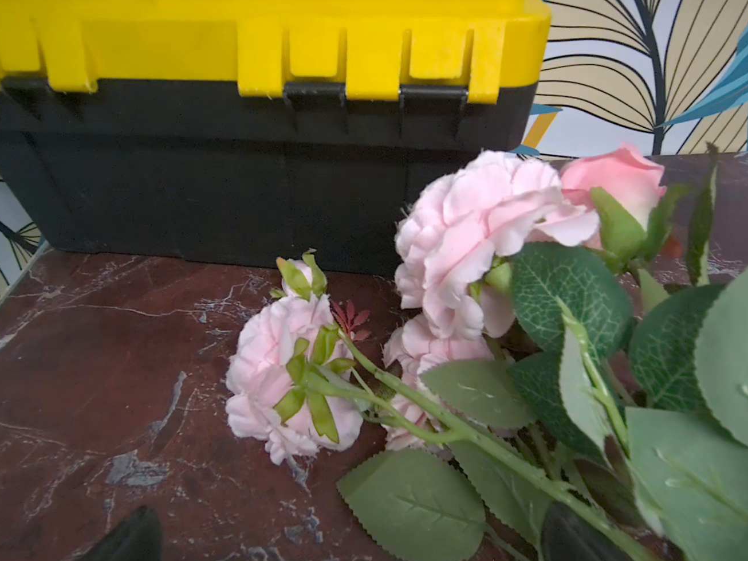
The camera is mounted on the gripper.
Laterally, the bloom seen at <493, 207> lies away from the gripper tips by 5.0 cm to the right.
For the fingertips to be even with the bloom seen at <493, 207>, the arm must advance 7.2 cm.
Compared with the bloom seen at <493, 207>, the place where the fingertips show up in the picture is lower.
